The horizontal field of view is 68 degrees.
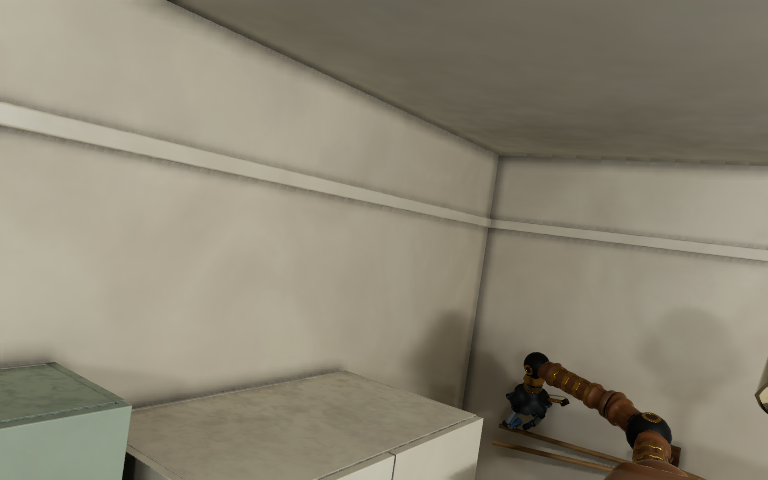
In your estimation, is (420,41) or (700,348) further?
(700,348)

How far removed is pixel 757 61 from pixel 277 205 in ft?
3.091

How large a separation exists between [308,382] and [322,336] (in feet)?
0.449

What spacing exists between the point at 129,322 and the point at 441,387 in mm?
1262

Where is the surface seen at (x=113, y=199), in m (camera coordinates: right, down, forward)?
(-0.466, -0.070, 0.978)

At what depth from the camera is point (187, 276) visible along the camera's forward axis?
1.118 meters

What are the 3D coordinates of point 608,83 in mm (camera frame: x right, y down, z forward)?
(443, -309, 1119)

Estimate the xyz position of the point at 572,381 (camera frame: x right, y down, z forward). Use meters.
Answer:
(0.555, 0.416, 1.669)

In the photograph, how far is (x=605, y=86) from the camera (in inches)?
44.91

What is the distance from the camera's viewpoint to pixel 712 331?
172.4cm

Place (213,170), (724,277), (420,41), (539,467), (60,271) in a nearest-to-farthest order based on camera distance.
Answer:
1. (60,271)
2. (420,41)
3. (213,170)
4. (724,277)
5. (539,467)

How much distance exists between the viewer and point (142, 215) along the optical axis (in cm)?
102.5

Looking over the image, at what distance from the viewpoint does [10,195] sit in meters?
0.850

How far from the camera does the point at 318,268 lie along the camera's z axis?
1.424 metres

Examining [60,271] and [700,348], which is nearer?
[60,271]

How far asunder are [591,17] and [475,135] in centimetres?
101.9

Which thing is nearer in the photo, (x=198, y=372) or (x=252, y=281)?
(x=198, y=372)

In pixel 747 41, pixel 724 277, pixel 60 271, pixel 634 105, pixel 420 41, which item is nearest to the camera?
pixel 747 41

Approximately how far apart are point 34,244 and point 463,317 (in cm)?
150.5

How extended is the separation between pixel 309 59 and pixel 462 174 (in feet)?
2.790

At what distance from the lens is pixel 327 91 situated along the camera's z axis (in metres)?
1.371

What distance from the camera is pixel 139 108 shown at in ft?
3.266

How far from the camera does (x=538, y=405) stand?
6.015 ft
